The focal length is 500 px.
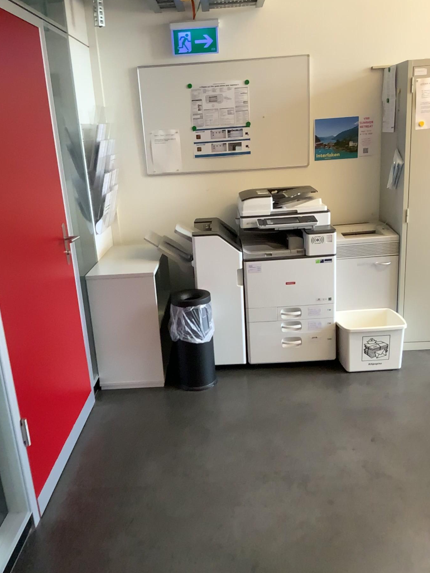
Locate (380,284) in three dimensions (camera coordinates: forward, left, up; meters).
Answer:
(3.45, -1.14, 0.01)

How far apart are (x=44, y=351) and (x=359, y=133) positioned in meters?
2.63

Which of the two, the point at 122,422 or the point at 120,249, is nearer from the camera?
the point at 122,422

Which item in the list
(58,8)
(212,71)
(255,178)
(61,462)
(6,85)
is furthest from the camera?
(255,178)

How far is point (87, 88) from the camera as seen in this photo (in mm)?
3417

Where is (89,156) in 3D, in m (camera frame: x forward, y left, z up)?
(3.46, 0.87, 0.90)

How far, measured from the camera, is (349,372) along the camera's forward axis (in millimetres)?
3270

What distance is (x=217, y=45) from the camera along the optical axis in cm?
343

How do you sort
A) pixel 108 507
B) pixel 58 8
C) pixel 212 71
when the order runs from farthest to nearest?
1. pixel 212 71
2. pixel 58 8
3. pixel 108 507

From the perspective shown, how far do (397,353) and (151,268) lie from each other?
5.51 feet

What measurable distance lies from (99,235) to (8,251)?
1.77 metres

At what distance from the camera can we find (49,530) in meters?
2.12

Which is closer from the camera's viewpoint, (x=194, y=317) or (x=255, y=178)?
(x=194, y=317)

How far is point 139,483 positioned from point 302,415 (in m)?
0.99

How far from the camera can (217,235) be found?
3.24 m

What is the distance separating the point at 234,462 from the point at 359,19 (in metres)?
2.96

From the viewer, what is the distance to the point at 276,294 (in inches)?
128

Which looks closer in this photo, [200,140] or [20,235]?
[20,235]

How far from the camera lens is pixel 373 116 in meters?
3.56

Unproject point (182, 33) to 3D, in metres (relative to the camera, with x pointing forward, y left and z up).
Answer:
(3.39, 0.23, 1.73)

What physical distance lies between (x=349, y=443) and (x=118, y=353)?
148 cm

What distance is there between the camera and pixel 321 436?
2.64 m

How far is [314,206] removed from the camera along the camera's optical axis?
10.8ft
